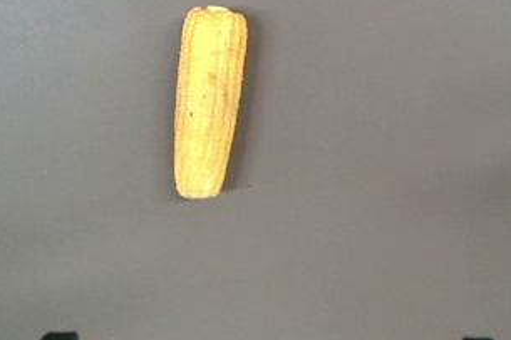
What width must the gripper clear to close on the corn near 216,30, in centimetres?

4.9 centimetres

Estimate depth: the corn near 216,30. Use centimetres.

50.0 centimetres

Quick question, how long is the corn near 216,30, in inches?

6.1 inches

